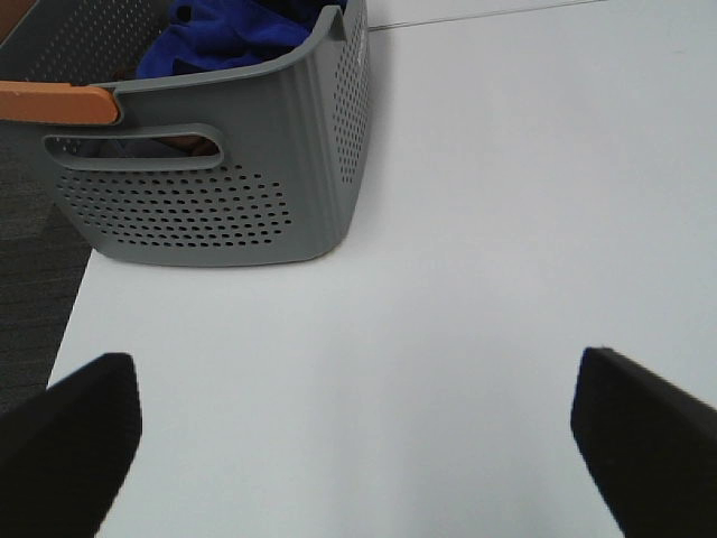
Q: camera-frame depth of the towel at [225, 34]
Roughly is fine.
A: It's 53cm away.
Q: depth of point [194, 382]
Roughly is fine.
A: It's 40cm away.
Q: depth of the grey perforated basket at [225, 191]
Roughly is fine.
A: It's 39cm away.
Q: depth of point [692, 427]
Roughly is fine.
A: It's 9cm away.
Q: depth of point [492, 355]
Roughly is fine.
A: It's 39cm away.
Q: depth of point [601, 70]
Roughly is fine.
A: It's 58cm away.
